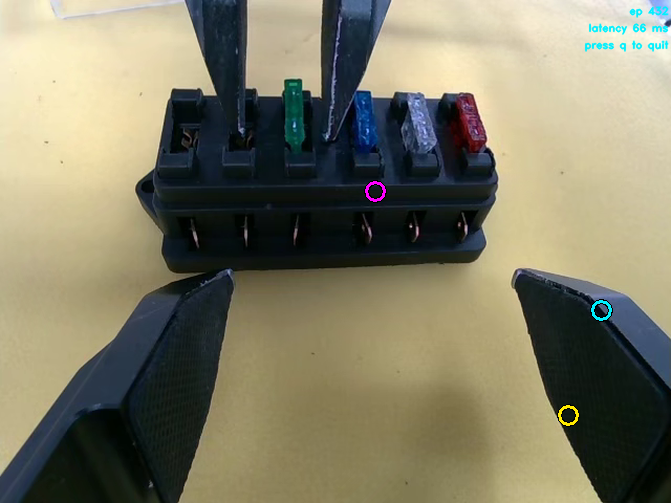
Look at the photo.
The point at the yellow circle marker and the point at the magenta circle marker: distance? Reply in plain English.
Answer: The actual distance between the point at the yellow circle marker and the point at the magenta circle marker is close to 7 cm.
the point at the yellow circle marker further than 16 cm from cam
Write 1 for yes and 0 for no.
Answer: 0
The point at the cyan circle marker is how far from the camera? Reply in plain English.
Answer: Looking through the camera, the point at the cyan circle marker is about 7 cm away.
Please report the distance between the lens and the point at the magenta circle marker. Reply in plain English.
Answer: Seen from the camera, the point at the magenta circle marker lies at a depth of 11 cm.
